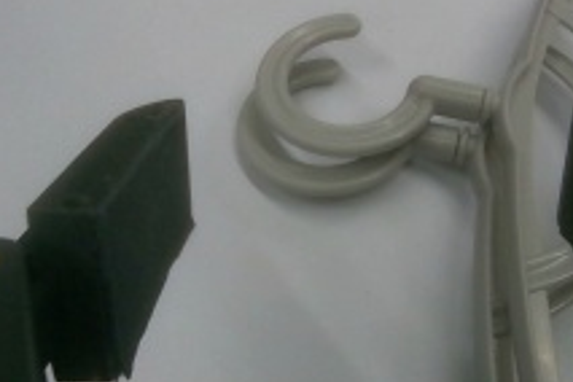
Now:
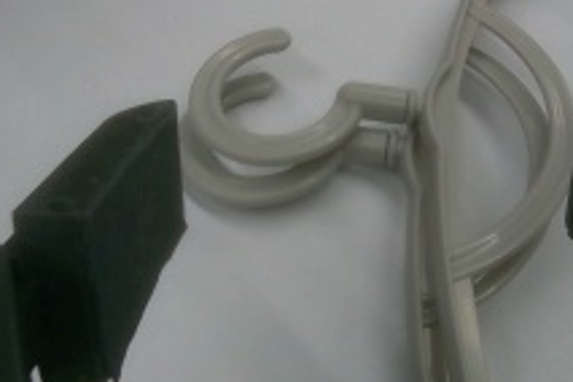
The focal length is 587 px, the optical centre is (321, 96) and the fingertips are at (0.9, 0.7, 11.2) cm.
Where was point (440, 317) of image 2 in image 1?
[512, 328]
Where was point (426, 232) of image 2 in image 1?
[497, 238]
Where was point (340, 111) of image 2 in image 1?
[411, 105]
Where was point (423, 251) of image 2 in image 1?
[493, 257]
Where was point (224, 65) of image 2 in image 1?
[293, 47]
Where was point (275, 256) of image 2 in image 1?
[336, 250]
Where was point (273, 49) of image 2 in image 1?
[342, 35]
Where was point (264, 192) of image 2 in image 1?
[329, 182]
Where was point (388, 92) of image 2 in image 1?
[463, 89]
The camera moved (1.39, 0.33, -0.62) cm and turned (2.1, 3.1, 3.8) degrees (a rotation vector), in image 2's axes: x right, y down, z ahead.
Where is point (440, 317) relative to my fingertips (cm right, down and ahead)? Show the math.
Same point in image 1: (512, 328)
Lens distortion: small
Without the rotation = (512, 328) rotated by (-2.1, -3.1, -3.8) degrees = (496, 337)
Disparity in x = 496 - 440 = 56 px
Pixels from centre = 496 - 321 = 175 px
Depth = (focal length * move right - pixels from centre * move ahead) / disparity = (587 * 1.39 - 175 * (-0.62)) / 56 = (815.93 - (-108.5)) / 56 = 924.43 / 56 = 16.5 cm
Right of the camera = (x - centre x) * depth / focal length = (440 - 321) * 16.5 / 587 = 3.3 cm
Down from the camera = (y - centre y) * depth / focal length = (317 - 96) * 16.5 / 587 = 6.2 cm
Offset = (right, down, depth) - fingertips = (3.3, 6.2, 16.5) - (0.9, 0.7, 11.2) = (2.4, 5.5, 5.3) cm
Between the fingers? no
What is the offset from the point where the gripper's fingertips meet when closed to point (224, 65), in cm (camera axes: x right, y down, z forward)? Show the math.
Same point in image 1: (293, 47)
Lens distortion: small
Without the rotation = (293, 47) rotated by (-2.1, -3.1, -3.8) degrees = (259, 71)
Disparity in x = 259 - 224 = 35 px
Pixels from centre = 259 - 321 = -62 px
Depth = (focal length * move right - pixels from centre * move ahead) / disparity = (587 * 1.39 - (-62) * (-0.62)) / 35 = (815.93 - 38.44) / 35 = 777.49 / 35 = 22.2 cm
Right of the camera = (x - centre x) * depth / focal length = (224 - 321) * 22.2 / 587 = -3.7 cm
Down from the camera = (y - centre y) * depth / focal length = (65 - 96) * 22.2 / 587 = -1.2 cm
Offset = (right, down, depth) - fingertips = (-3.7, -1.2, 22.2) - (0.9, 0.7, 11.2) = (-4.6, -1.9, 11.0) cm
Between the fingers? no
